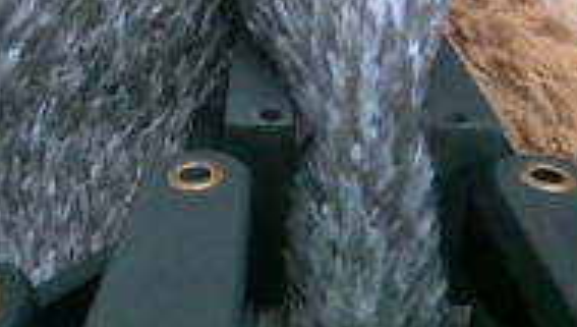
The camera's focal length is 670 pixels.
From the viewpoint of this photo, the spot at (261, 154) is 8.4 centimeters away.
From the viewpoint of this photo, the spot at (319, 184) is 8.4 centimeters away.
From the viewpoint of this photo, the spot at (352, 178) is 8.2 centimeters away.
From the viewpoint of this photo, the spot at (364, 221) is 8.1 centimeters away.
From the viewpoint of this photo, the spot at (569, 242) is 6.5 centimeters away.
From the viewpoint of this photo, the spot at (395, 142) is 8.4 centimeters away.
